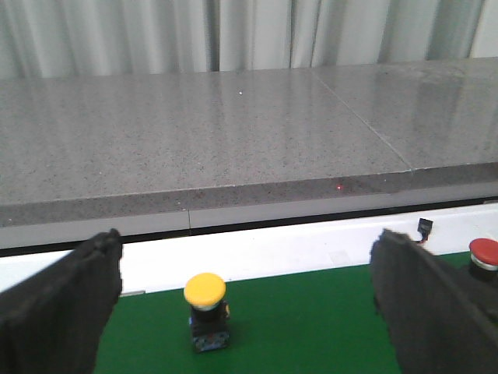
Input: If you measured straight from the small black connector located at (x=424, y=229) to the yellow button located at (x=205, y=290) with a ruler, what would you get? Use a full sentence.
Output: The estimated distance from the yellow button located at (x=205, y=290) to the small black connector located at (x=424, y=229) is 439 millimeters.
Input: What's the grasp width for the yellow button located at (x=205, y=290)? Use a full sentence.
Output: Measured across, the yellow button located at (x=205, y=290) comes to 38 millimeters.
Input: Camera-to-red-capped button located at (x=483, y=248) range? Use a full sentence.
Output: The camera is separated from the red-capped button located at (x=483, y=248) by 403 millimeters.
